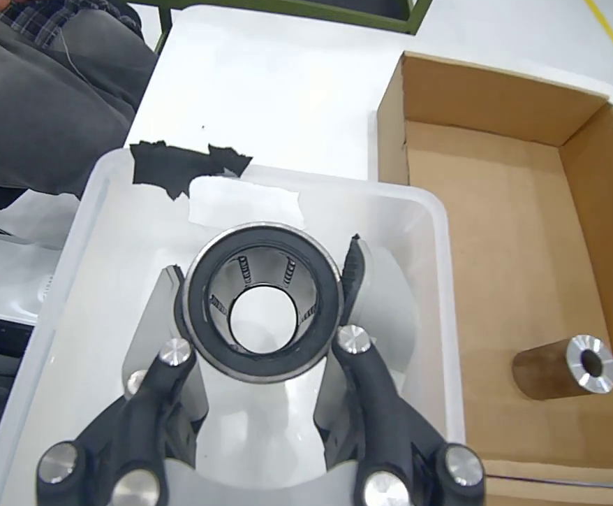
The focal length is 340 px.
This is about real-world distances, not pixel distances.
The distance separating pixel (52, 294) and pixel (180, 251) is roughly 12.3 cm.
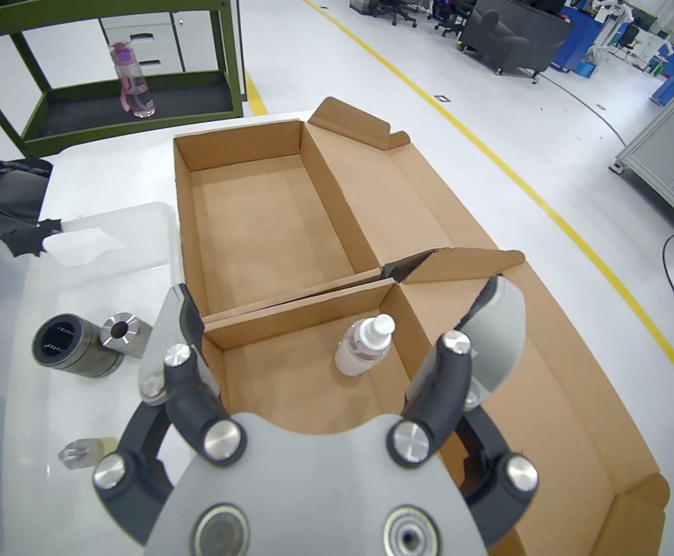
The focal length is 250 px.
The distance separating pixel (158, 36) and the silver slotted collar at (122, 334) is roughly 192.1 cm.
